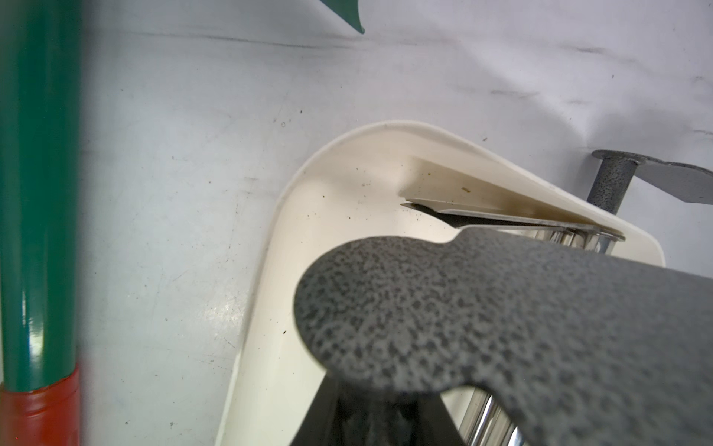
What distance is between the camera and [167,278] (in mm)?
145

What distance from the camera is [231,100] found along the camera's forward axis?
13.4cm

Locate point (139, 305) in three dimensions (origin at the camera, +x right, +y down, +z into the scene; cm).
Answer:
(-13.2, 4.4, 14.4)

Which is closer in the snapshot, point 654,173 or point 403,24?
point 403,24

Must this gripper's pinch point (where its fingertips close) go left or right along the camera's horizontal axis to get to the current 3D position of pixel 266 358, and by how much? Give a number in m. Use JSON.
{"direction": "left", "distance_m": 0.071}

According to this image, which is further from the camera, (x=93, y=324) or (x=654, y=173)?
(x=654, y=173)

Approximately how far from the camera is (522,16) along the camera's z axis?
0.567 feet

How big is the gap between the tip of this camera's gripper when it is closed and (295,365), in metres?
0.11

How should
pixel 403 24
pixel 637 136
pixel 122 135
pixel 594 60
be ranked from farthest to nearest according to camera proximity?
pixel 637 136, pixel 594 60, pixel 403 24, pixel 122 135

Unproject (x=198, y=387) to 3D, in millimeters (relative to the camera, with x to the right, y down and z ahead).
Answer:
(-113, 102, 166)

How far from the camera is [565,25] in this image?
7.29 inches

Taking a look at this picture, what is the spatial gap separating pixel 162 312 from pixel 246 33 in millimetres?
155

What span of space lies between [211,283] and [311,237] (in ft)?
0.21

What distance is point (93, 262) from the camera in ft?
0.43

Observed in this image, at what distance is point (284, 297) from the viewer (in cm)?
16.7

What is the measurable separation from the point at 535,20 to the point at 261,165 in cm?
21.0

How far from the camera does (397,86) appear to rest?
159 mm

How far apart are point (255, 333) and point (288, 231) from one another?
70 mm

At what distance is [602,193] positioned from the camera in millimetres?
212

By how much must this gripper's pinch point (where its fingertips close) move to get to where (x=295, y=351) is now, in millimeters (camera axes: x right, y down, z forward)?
(-52, 36, 85)

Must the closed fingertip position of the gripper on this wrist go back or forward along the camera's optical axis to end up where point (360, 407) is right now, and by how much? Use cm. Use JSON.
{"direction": "back", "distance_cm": 3.0}

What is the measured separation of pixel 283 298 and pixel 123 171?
10.7 cm

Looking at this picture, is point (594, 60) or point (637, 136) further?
point (637, 136)

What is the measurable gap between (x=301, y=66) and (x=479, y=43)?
0.395ft

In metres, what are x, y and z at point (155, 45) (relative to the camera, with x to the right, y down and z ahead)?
(-0.101, -0.080, 0.119)

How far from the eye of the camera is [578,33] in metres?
0.19

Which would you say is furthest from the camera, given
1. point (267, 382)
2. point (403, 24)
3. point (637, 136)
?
point (637, 136)
